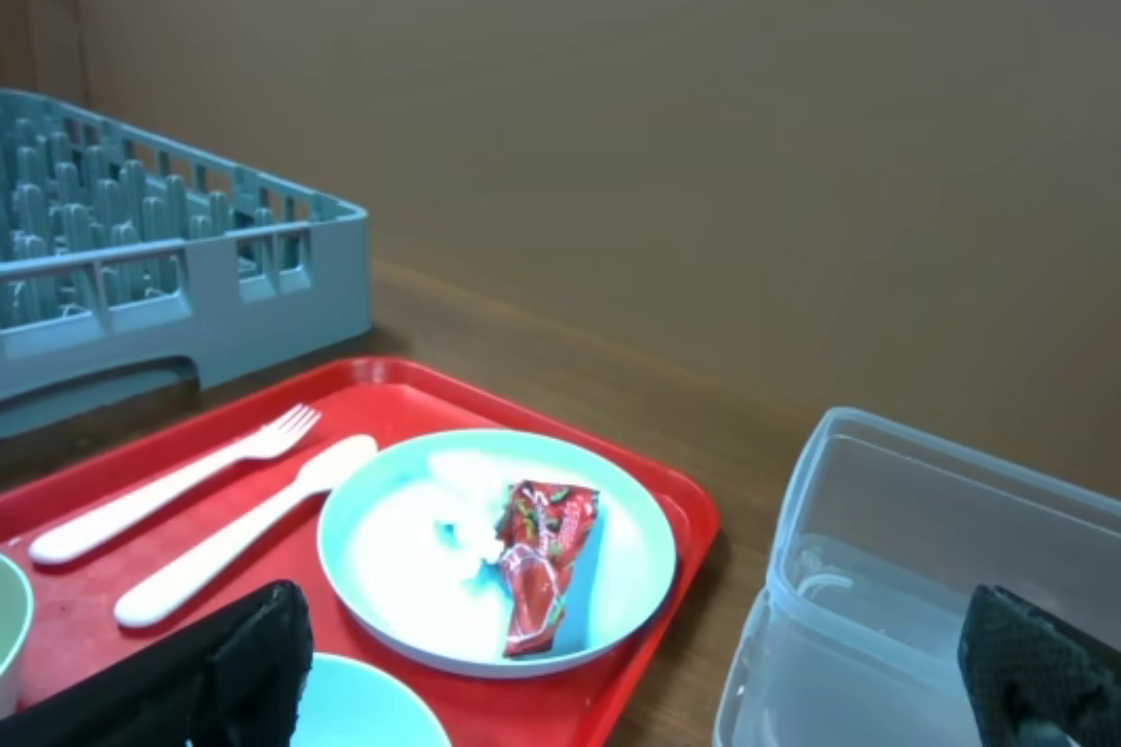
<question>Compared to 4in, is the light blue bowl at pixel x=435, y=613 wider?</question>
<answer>yes</answer>
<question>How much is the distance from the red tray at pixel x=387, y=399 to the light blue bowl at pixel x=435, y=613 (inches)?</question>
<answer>8.2</answer>
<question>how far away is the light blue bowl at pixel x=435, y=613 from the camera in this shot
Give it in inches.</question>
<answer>12.4</answer>
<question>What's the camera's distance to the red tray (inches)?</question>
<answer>19.0</answer>
